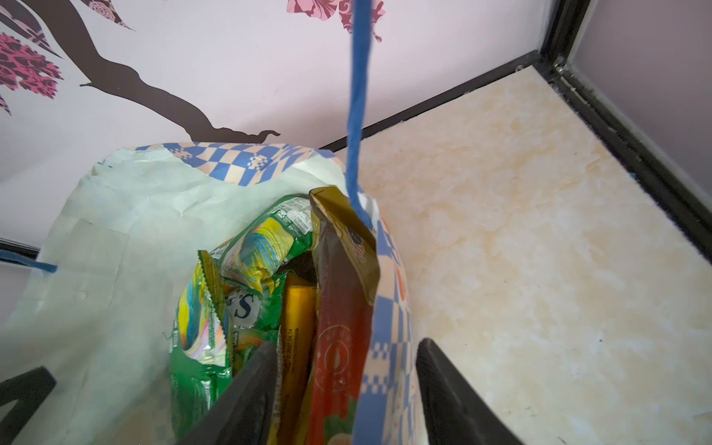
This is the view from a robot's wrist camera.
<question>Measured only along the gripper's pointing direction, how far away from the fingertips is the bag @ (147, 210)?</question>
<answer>150 mm.</answer>
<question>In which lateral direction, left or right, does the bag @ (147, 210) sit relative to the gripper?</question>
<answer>Left, I think.</answer>
